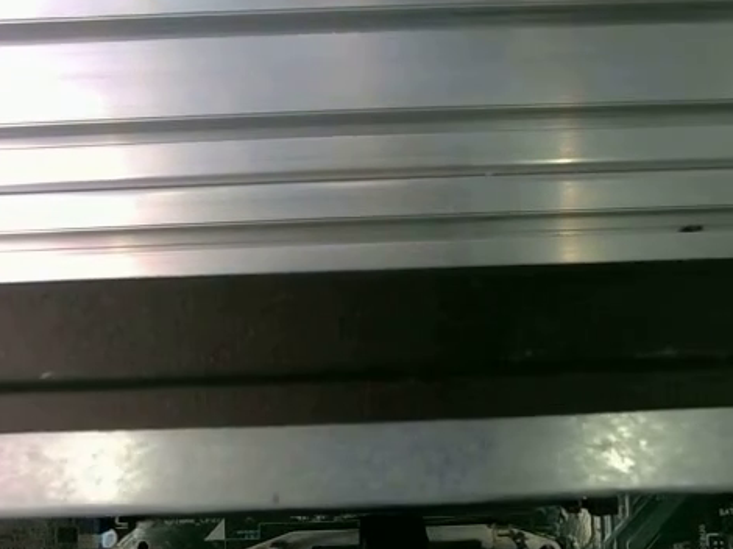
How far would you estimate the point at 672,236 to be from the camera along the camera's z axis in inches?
9.21

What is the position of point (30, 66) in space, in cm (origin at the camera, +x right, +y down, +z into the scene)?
(-12.5, -7.8, 23.0)

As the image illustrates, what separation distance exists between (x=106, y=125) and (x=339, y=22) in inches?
3.73

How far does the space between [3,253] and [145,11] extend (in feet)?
0.343

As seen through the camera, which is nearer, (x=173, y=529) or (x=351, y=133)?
(x=173, y=529)

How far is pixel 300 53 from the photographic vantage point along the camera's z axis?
0.233 meters

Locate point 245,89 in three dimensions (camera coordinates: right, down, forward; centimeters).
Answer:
(-4.5, -6.8, 23.2)

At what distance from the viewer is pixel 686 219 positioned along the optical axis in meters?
0.236

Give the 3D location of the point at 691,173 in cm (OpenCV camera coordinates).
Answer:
(12.4, -3.8, 23.7)

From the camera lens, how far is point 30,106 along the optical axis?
0.229 meters

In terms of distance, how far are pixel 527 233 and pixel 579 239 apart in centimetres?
1.9

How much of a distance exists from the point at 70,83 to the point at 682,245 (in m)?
0.236

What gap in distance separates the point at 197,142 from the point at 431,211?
91 millimetres

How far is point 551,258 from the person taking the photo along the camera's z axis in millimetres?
230

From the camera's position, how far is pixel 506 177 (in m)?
0.235

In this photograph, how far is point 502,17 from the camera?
0.774 feet

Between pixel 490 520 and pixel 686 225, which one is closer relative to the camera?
pixel 490 520

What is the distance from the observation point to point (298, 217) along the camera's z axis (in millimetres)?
232

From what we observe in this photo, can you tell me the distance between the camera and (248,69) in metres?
0.232

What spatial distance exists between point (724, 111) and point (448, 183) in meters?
0.109

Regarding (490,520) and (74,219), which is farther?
(74,219)
